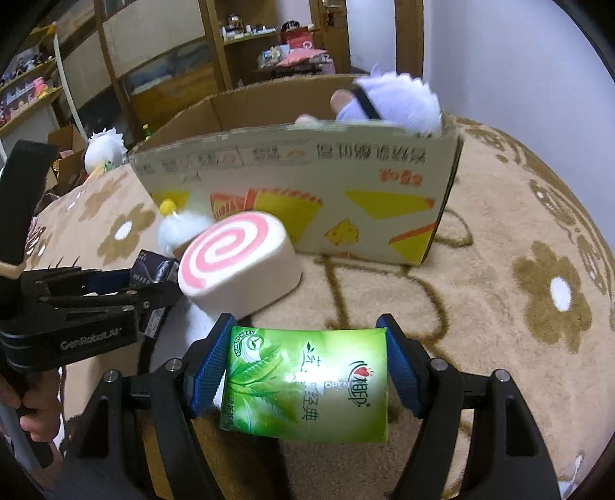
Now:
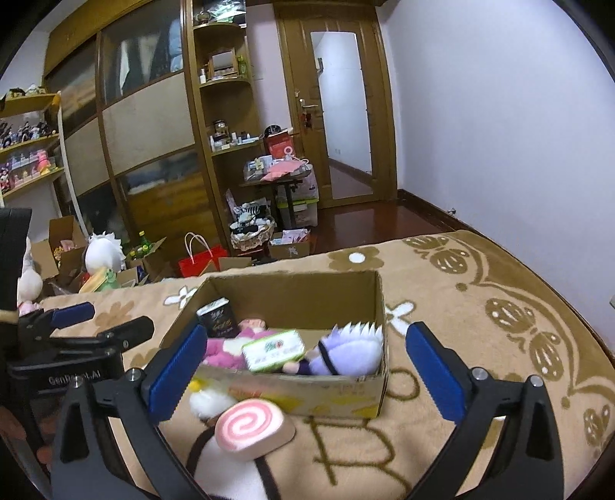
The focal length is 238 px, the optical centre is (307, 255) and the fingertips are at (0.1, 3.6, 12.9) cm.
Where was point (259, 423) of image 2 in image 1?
[246, 242]
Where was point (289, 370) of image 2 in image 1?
[305, 119]
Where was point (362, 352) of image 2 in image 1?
[417, 100]
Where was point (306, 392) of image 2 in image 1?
[329, 173]
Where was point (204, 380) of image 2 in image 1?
[180, 193]
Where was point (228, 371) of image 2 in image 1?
[209, 139]
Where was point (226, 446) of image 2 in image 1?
[191, 285]
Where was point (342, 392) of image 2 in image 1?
[387, 172]
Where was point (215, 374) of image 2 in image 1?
[191, 164]
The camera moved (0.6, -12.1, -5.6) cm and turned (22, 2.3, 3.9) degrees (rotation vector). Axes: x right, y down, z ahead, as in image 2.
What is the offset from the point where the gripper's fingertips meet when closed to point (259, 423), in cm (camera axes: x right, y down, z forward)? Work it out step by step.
Match in image 1: (246, 242)
Lens distortion: too large to triangulate
Depth by eye ≈ 19.2 cm
Right of the camera ≈ -4.8 cm
Down from the camera ≈ 17.0 cm
Offset = (right, down, depth) − fingertips = (-4.8, 17.0, 19.2) − (0.1, 3.6, 12.9) = (-4.9, 13.4, 6.3) cm
If I closed now, would that point be between the fingertips? no
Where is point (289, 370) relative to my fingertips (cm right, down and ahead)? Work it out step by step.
Match in image 1: (305, 119)
Lens distortion: too large to triangulate
Depth by eye ≈ 19.0 cm
Right of the camera ≈ -1.6 cm
Down from the camera ≈ 10.1 cm
Offset = (right, down, depth) − fingertips = (-1.6, 10.1, 19.0) − (0.1, 3.6, 12.9) = (-1.7, 6.5, 6.1) cm
If I closed now, would that point be between the fingertips? no
